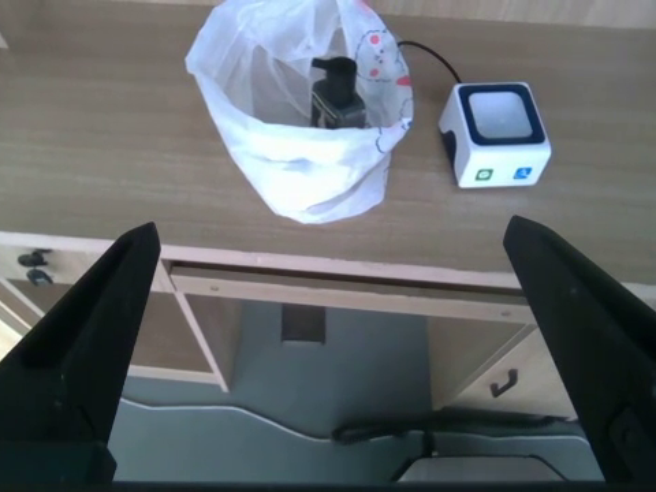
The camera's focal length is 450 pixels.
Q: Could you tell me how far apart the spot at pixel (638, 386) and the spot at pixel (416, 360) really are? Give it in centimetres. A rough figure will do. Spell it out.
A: one hundred fourteen centimetres
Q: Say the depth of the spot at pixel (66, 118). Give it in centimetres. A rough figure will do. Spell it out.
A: fifty-eight centimetres
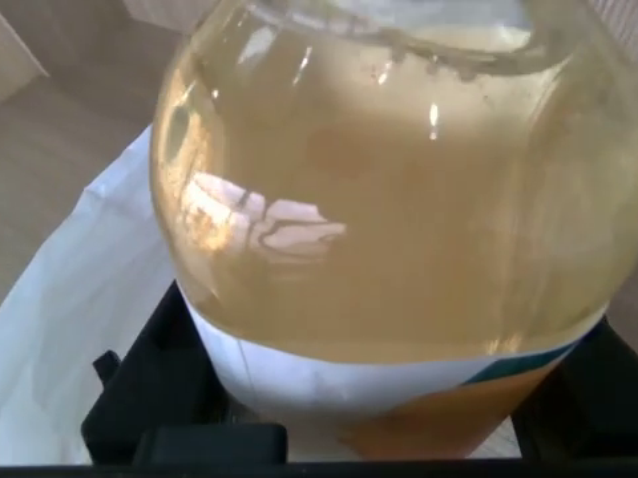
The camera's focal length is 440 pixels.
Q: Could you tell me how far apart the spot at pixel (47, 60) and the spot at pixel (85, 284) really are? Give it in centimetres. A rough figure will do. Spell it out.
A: forty-one centimetres
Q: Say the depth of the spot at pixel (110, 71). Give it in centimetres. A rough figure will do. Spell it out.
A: fifty-five centimetres
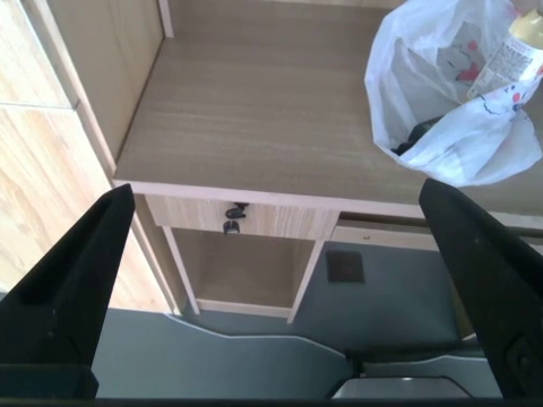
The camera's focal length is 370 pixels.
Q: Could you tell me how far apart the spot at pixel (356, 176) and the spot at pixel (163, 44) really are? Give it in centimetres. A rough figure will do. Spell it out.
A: forty-two centimetres
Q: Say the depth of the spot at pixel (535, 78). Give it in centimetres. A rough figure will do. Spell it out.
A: fifty-six centimetres
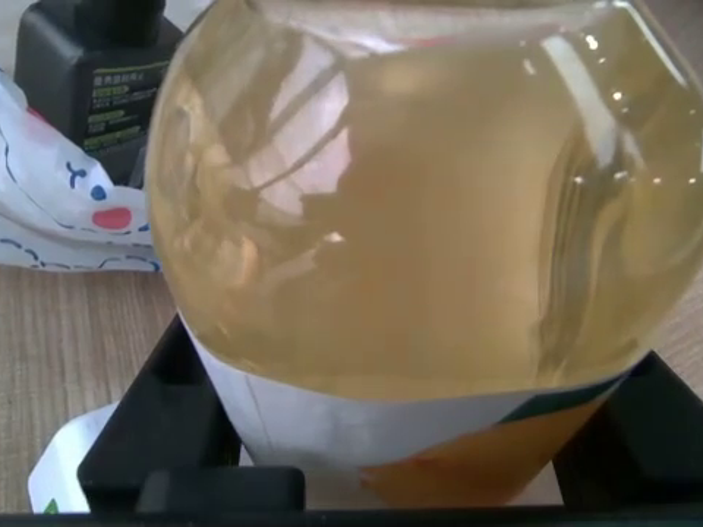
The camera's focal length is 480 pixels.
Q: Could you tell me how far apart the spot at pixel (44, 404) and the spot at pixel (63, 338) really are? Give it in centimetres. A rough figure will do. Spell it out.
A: three centimetres
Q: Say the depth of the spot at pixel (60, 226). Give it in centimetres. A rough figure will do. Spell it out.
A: eighteen centimetres
